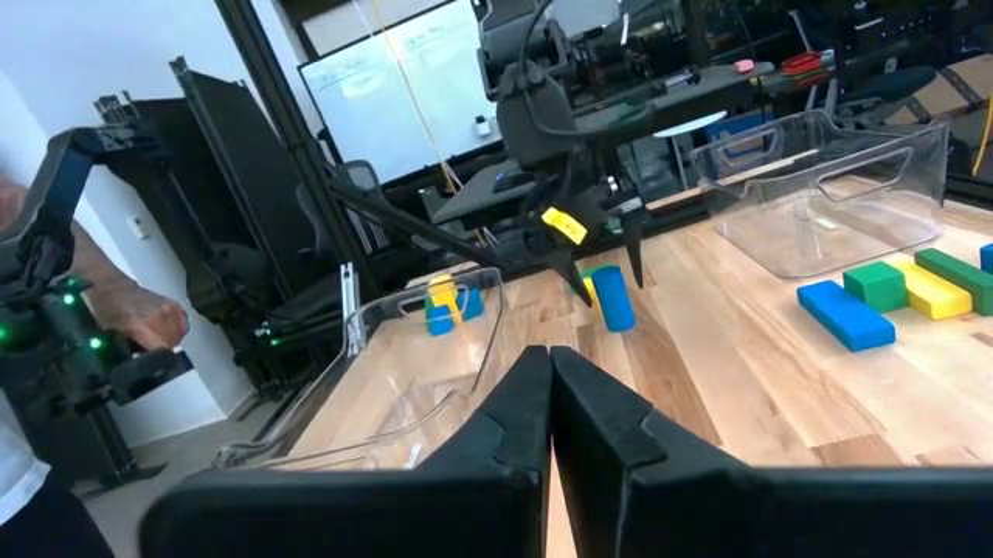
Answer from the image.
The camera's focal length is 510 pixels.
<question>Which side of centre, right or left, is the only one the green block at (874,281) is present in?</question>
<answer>right</answer>
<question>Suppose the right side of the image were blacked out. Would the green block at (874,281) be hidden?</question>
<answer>yes</answer>
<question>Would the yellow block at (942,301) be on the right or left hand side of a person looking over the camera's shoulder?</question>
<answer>right</answer>
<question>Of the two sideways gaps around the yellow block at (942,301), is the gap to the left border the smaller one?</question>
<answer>no</answer>
